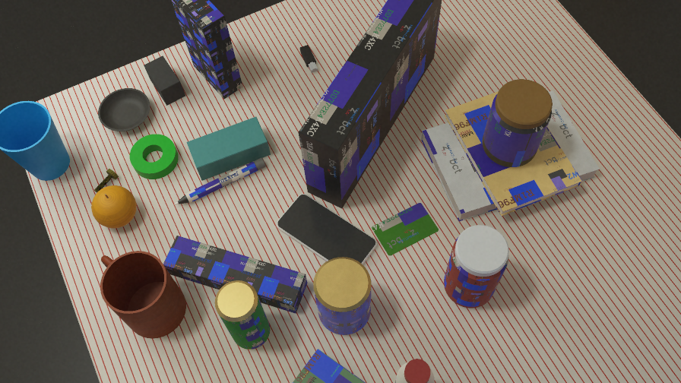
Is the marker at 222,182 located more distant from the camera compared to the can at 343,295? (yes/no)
yes
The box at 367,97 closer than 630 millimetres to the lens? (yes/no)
no
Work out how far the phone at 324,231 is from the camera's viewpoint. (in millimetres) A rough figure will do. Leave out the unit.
1037
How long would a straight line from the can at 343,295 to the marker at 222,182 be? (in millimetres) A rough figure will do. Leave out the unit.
302
